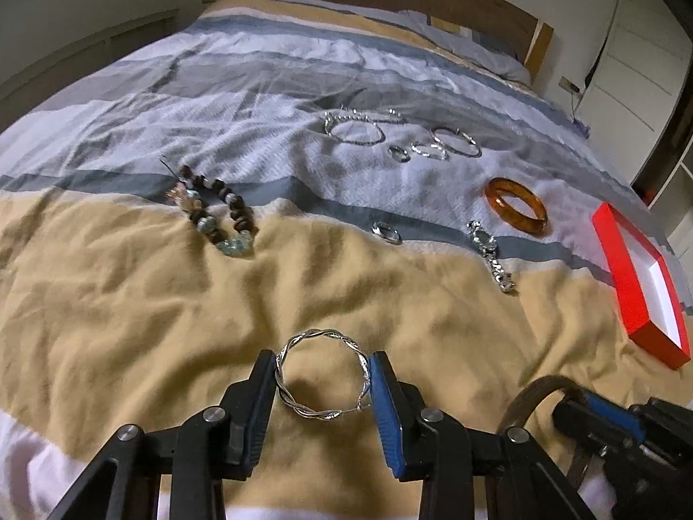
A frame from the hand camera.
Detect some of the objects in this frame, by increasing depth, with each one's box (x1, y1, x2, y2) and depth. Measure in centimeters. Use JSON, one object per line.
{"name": "brown bangle", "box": [497, 375, 592, 490], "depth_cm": 9.8}
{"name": "silver ring", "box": [275, 329, 370, 420], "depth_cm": 12.3}
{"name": "beaded stone bracelet", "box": [160, 160, 254, 257], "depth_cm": 18.3}
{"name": "silver ring", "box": [372, 221, 402, 245], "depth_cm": 20.0}
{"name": "silver wristwatch", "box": [468, 220, 516, 293], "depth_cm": 20.8}
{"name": "brown bangle", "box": [485, 177, 548, 235], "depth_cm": 24.6}
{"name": "silver ring", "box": [388, 144, 411, 163], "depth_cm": 25.7}
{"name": "silver bracelet", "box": [324, 111, 385, 146], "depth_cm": 28.2}

